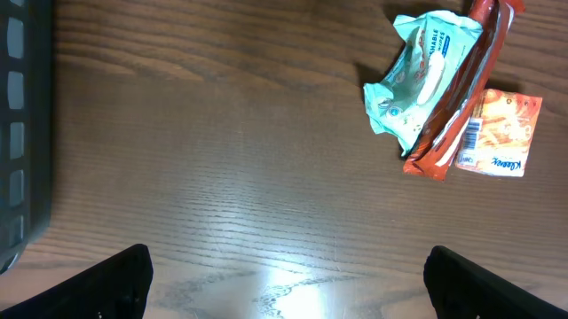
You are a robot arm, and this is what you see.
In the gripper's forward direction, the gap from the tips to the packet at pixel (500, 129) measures 16.6 cm.
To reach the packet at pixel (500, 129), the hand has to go right.
